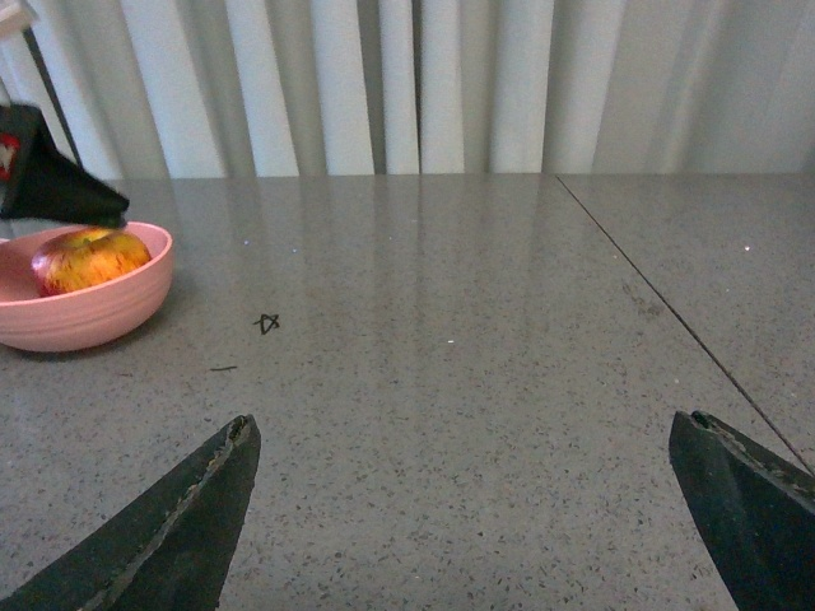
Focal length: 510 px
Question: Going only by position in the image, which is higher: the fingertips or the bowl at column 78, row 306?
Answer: The bowl at column 78, row 306 is higher in the image.

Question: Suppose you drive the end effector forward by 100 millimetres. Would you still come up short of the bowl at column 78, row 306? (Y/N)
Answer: Y

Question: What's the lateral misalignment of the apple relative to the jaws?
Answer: 220 millimetres left, approximately.

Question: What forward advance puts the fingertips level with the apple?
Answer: The apple is 228 millimetres ahead.

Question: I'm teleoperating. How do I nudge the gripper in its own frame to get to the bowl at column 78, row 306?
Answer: You'd move 204 millimetres left, 77 millimetres down and 183 millimetres forward.

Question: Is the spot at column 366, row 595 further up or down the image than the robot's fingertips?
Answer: In the image, the spot at column 366, row 595 appears further down.

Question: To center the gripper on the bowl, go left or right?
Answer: My answer: left.

